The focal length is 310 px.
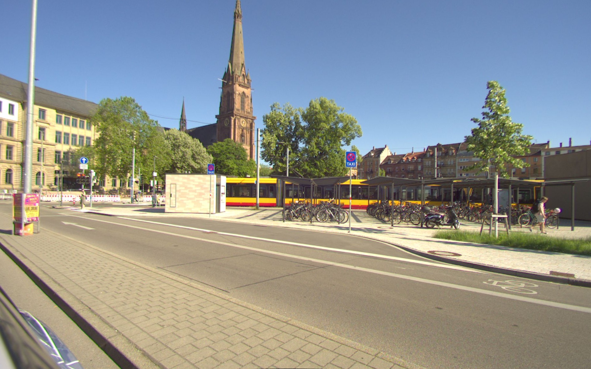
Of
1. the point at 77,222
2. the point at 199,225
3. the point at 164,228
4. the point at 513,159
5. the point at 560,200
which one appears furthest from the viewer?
the point at 560,200

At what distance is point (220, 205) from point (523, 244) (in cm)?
1884

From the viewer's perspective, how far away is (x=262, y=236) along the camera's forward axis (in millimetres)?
11418

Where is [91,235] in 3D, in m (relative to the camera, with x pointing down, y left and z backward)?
(1.76, 6.99, -10.77)

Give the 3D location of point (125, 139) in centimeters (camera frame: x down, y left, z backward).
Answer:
(-858, 3297, -6108)

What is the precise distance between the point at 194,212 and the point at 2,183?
61546mm

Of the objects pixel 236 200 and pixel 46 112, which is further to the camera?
pixel 46 112

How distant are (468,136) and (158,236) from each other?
40.4 ft

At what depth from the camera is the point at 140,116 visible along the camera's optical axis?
6545cm

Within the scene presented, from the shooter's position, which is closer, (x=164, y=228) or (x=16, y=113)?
(x=164, y=228)

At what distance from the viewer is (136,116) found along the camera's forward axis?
2590 inches

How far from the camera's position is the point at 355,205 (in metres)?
32.2

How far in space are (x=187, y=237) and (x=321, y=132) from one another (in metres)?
54.0

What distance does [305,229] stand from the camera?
527 inches

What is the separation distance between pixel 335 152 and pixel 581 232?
163 ft

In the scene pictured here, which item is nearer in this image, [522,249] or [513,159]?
[522,249]

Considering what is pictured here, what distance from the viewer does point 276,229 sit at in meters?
13.5

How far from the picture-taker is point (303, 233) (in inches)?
471

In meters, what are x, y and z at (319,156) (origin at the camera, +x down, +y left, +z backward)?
(-5.38, -5.96, -63.39)

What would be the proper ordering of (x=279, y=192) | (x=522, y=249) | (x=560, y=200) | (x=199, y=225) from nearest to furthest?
(x=522, y=249) → (x=199, y=225) → (x=560, y=200) → (x=279, y=192)

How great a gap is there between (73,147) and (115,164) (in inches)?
740

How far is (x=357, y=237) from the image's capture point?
11.2 meters

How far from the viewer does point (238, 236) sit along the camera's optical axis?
37.0ft
